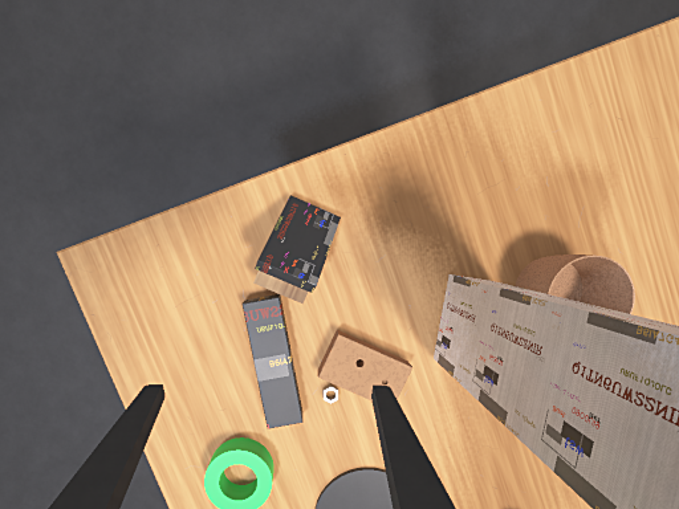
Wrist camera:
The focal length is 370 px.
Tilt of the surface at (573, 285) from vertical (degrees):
90
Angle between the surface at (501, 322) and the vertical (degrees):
0
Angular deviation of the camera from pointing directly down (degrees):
7
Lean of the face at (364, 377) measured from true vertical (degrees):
90
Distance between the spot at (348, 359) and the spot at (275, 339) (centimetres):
6.2
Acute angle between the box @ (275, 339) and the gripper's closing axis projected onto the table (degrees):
79
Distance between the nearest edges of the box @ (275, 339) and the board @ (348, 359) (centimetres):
1.9
